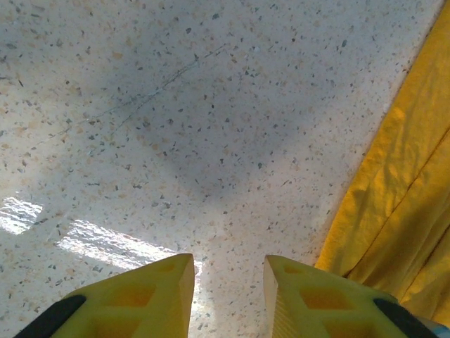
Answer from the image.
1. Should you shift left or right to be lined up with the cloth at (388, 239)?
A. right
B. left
A.
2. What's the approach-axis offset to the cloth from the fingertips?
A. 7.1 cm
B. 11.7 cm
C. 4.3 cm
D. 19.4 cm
B.
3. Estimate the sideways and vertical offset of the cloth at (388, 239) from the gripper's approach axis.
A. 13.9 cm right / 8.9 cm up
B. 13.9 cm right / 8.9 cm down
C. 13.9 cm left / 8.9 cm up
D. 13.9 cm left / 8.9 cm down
B.
